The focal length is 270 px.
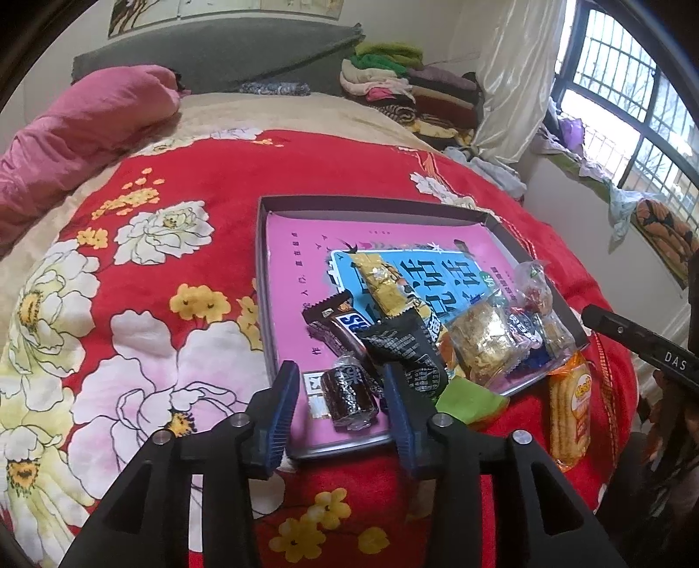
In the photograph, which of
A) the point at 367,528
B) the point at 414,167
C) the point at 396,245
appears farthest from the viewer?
the point at 414,167

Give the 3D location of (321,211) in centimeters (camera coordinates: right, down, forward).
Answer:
(-2.4, -9.1, 27.0)

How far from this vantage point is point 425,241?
0.291m

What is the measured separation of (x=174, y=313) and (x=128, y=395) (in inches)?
2.64

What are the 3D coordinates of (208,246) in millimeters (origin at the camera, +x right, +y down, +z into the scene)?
(-117, -45, 208)

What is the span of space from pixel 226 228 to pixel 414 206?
0.691ft

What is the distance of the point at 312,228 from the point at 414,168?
33.6 cm

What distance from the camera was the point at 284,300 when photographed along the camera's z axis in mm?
196

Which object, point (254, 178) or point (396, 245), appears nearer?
point (396, 245)

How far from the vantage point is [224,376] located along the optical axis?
151 millimetres

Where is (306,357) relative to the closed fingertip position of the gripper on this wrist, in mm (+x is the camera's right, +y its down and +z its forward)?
(-24, 3, 40)

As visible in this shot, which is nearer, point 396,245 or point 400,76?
point 396,245

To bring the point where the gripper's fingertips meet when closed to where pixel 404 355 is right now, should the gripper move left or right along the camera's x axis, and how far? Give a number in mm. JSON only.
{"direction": "right", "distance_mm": 31}

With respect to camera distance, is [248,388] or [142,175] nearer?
[248,388]

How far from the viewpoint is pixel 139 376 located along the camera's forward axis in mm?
140

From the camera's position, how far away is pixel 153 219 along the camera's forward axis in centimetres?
21.0

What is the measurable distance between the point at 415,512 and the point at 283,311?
0.520 feet

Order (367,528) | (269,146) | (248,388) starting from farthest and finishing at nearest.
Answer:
(269,146) > (248,388) > (367,528)

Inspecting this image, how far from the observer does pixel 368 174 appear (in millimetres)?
404

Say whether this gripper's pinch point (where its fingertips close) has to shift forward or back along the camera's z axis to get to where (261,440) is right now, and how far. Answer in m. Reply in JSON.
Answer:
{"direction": "back", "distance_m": 0.062}

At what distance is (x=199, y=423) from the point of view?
0.418ft

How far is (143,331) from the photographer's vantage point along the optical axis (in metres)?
0.149

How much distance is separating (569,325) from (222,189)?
0.438 meters

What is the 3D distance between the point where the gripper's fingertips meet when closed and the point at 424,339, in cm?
4.8

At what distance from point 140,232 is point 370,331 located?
0.226m

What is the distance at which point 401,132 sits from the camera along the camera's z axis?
2.504 ft

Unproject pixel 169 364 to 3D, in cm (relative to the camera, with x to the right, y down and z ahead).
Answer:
(-12.1, 4.5, 15.5)
